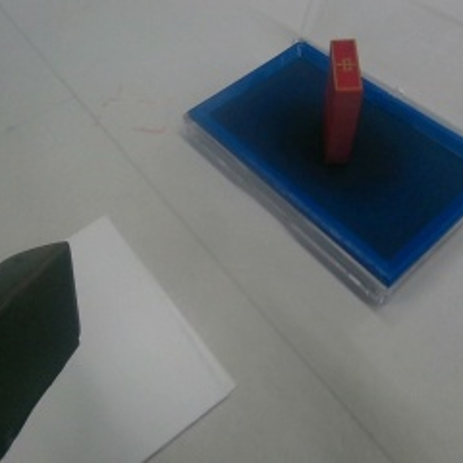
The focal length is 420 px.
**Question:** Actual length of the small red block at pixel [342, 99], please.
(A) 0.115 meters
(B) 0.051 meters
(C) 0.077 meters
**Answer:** B

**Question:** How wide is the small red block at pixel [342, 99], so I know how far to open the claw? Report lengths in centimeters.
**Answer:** 1.3 centimeters.

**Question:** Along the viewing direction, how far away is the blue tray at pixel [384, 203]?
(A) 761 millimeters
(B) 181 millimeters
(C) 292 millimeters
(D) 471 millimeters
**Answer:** B

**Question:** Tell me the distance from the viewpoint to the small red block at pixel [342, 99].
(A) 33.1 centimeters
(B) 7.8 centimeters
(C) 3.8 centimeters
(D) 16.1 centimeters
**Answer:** D

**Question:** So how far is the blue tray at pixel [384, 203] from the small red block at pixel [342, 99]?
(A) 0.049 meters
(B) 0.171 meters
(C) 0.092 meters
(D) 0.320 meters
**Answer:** A

